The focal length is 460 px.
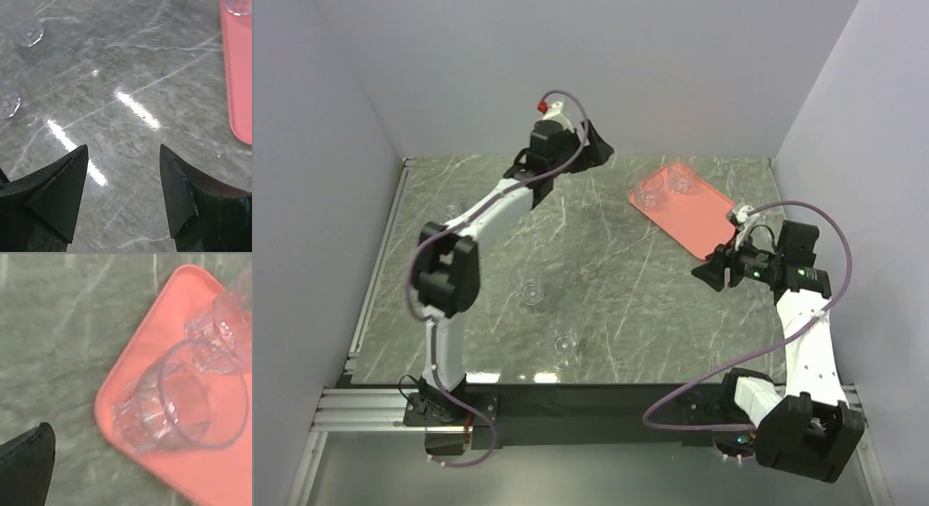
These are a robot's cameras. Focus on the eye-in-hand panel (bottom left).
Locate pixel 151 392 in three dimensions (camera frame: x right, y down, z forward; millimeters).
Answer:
(24, 12, 412)

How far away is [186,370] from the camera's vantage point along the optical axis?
44.2 centimetres

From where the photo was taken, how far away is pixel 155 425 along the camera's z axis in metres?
0.403

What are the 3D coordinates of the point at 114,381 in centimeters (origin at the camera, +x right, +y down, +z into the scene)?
(-0.9, 0.1, 39.7)

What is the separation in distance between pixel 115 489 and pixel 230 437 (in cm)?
13.5

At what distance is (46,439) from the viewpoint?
5.88 inches

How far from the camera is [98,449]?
378mm

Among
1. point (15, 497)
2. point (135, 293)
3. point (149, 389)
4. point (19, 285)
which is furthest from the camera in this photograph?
point (135, 293)

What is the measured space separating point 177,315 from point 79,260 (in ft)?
0.353

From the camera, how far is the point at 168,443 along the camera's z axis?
0.405 metres

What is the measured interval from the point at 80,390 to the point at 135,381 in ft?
0.169

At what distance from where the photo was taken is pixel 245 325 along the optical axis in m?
0.497

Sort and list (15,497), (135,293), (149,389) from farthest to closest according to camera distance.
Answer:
(135,293)
(149,389)
(15,497)

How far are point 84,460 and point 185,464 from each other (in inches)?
3.76

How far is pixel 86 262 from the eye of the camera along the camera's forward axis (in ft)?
1.392

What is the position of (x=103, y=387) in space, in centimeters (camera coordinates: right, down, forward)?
(-1.7, 0.6, 38.2)

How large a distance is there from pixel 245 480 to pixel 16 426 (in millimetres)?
225

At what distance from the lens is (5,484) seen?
117 mm

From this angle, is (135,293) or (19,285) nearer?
(19,285)

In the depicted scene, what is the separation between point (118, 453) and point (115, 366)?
0.073 meters

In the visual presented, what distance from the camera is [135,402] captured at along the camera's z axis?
0.400 meters

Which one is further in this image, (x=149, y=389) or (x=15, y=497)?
(x=149, y=389)
